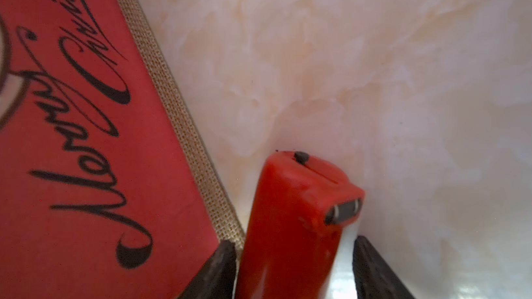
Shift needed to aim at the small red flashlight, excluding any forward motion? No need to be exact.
left 0 cm, up 3 cm

